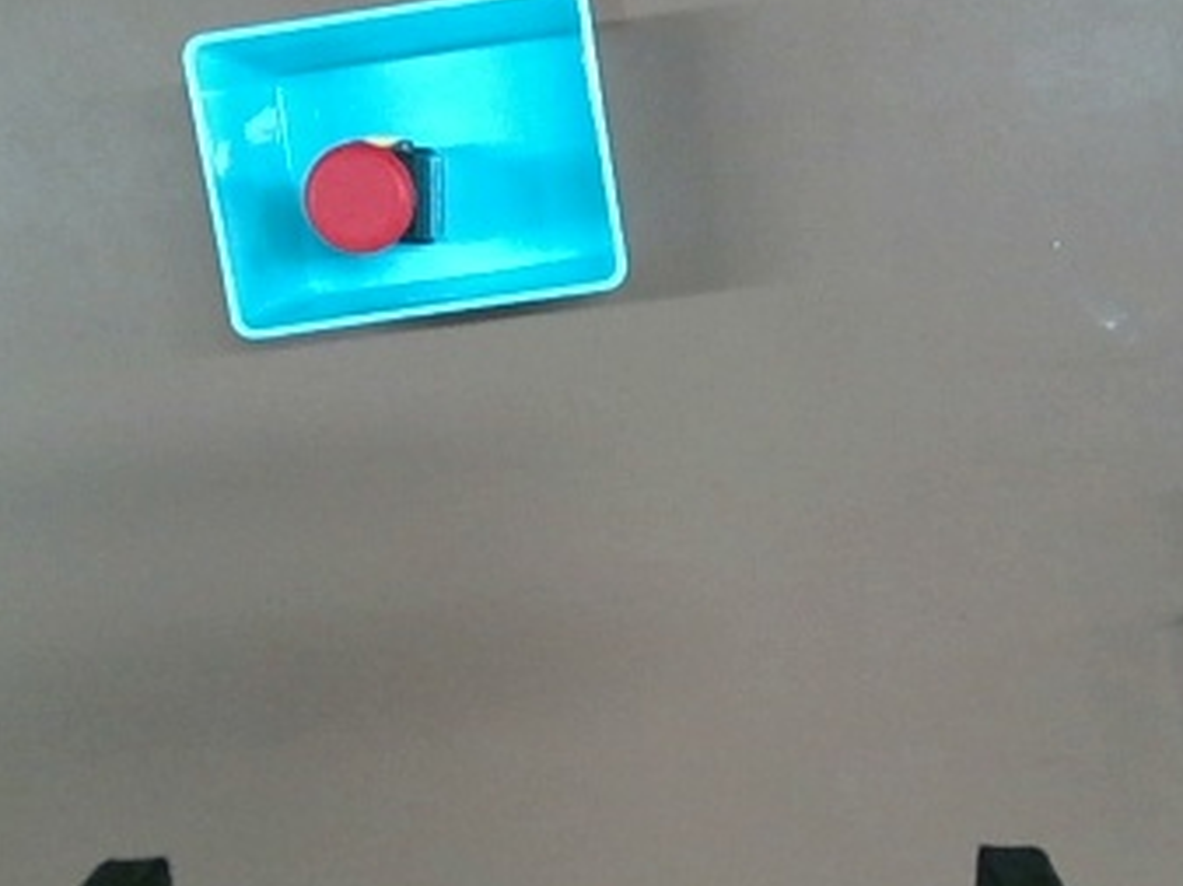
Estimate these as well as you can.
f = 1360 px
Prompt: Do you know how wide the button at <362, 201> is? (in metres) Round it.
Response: 0.04 m

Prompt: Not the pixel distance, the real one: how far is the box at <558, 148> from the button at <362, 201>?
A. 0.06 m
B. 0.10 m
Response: B

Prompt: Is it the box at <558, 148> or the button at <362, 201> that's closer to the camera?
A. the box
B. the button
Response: B

